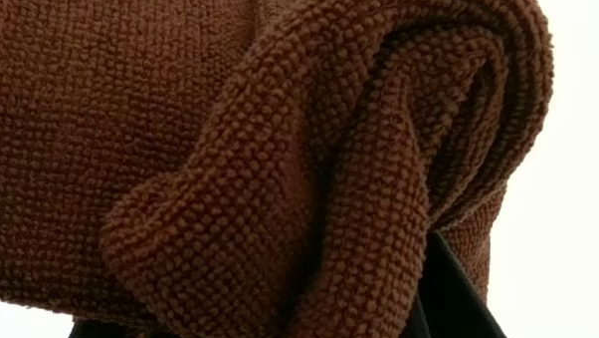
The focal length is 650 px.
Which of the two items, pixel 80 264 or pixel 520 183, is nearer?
pixel 80 264

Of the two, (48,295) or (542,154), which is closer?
(48,295)

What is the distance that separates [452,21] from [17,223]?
67mm

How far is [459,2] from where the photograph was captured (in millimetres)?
93

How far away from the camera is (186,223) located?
0.274ft

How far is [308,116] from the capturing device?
9.0 cm

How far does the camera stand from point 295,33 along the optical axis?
8.8cm

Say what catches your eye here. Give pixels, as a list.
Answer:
- folded towel (206,163)

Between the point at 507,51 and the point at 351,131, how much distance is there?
0.084ft

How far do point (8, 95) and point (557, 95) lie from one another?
0.604ft

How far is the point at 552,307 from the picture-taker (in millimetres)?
243

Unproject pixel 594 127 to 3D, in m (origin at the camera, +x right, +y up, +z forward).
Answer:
(0.097, 0.013, 0.233)

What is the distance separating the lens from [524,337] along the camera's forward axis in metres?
0.241

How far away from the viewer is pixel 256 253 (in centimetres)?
8.6

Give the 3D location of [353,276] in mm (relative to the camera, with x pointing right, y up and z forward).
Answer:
(7, -14, 86)

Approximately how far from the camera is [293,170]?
0.088m

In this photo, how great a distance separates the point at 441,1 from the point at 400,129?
0.058ft
